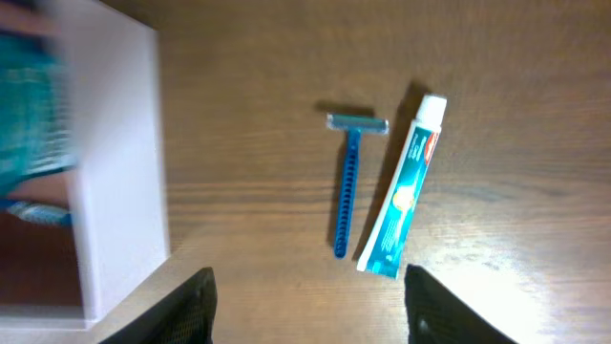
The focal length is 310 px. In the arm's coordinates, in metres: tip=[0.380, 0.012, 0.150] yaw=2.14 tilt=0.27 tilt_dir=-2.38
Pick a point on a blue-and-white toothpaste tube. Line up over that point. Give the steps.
Blue-and-white toothpaste tube: pixel (380, 257)
Spot straight below the gripper: (314, 182)
Gap right in the picture ≈ 0.055 m
Gap up in the picture ≈ -0.059 m
Picture right, in the arm's axes = (cos(yaw), sin(yaw)) = (cos(2.14), sin(2.14)) = (-0.539, 0.842)
Picture up, in the arm's axes = (-sin(yaw), cos(yaw)) = (-0.842, -0.539)
Move = gap right · picture right + gap up · picture up = 0.055 · (-0.539, 0.842) + (-0.059) · (-0.842, -0.539) = (0.020, 0.078) m
Goal = tip + move = (0.380, 0.012) + (0.020, 0.078) = (0.400, 0.090) m
Length of the move = √(0.020² + 0.078²) = 0.081 m
Lined up before the move (within 0.02 m)? 0.081 ≥ 0.02, so no
